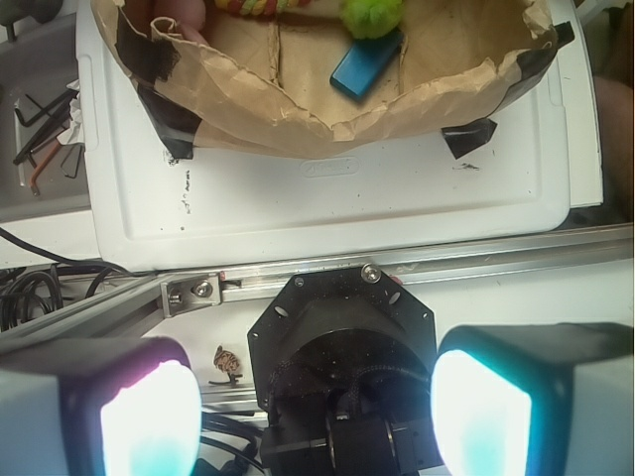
### How far from the camera would you say the point at x=61, y=212 is? Give it in centimeters. Leave out the unit.
28.5

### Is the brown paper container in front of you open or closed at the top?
Open at the top

### what depth is the white tray at x=347, y=192 at
Give it in centimeters. Leave out the unit.
26.9

### Estimate the distance between the camera and the point at x=310, y=52. Give it in centimeters. Leave out the unit.
26.9

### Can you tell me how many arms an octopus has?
An octopus has eight arms.

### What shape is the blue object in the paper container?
It is a rectangular block.

### From where this photo was taken, how far away is the aluminium rail at x=260, y=287? Give it in centimeters. Leave out the unit.
27.1

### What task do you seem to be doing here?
I seem to be picking up or placing small objects in a brown paper container.

